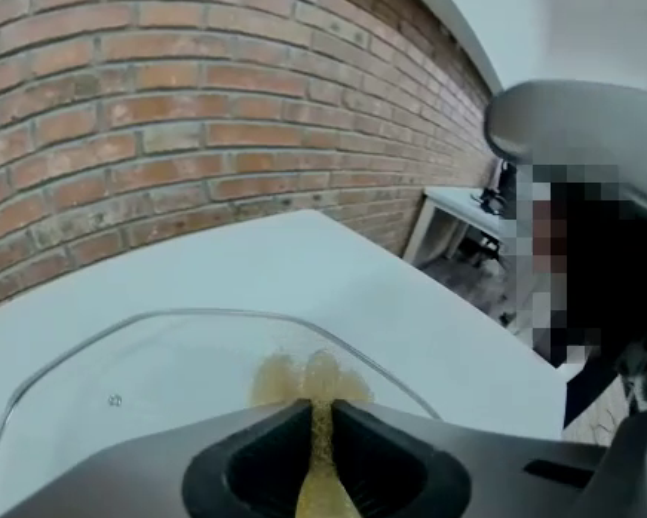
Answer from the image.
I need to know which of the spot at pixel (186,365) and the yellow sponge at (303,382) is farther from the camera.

spot at pixel (186,365)

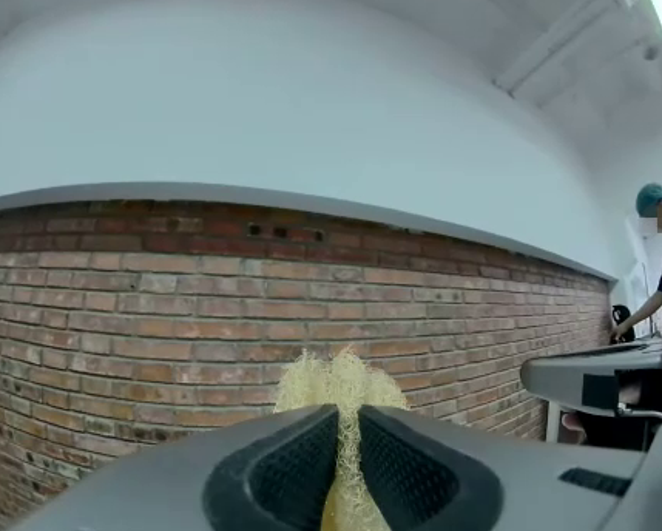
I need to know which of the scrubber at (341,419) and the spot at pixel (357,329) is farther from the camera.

spot at pixel (357,329)

